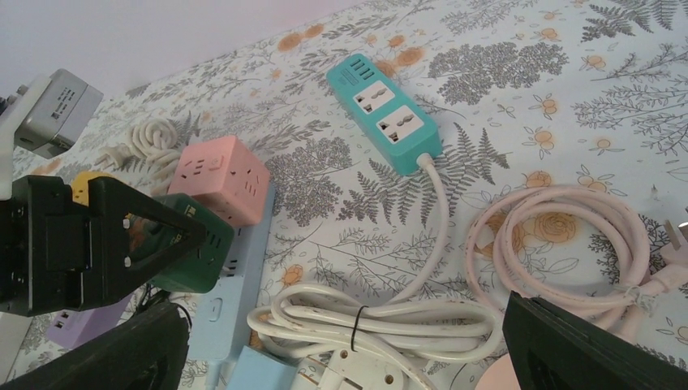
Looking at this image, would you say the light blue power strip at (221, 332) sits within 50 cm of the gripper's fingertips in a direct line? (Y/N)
Y
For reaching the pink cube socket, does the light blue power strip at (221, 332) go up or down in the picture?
up
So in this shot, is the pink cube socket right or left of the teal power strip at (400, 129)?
left
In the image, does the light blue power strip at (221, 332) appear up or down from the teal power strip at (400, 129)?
down
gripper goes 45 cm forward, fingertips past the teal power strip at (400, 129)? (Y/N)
Y
